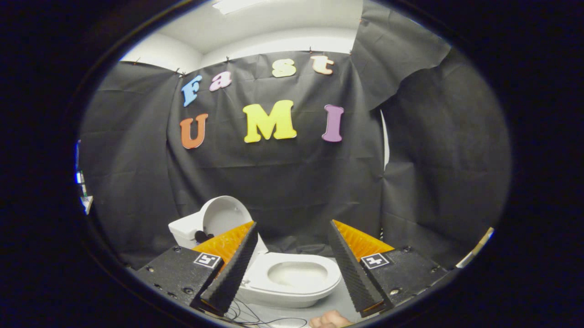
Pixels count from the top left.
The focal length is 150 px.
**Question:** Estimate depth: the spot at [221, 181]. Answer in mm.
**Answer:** 1129 mm

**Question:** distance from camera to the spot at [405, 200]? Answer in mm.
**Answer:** 701 mm

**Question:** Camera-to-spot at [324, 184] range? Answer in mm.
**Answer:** 1128 mm

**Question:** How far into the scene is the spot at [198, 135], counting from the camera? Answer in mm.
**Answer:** 1094 mm

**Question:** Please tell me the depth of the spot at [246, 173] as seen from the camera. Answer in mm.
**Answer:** 1128 mm

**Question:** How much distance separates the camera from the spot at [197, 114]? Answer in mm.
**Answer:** 1081 mm

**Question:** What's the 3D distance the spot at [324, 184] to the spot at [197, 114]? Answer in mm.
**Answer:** 1374 mm

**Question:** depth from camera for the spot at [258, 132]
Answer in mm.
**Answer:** 1093 mm

